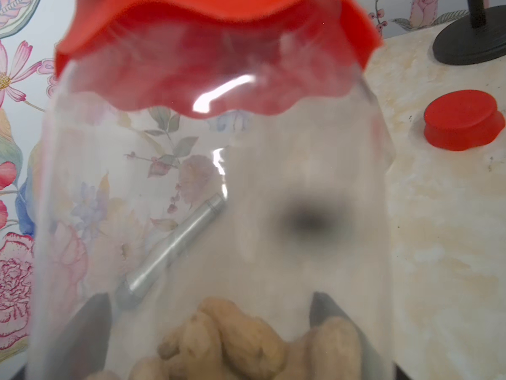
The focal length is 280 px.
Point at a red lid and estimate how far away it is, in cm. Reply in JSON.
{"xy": [464, 119], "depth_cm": 31.9}
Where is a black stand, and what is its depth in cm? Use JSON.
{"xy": [495, 31], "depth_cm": 39.5}
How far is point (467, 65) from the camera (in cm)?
40.4
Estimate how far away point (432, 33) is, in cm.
49.8
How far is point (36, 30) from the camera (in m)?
0.407
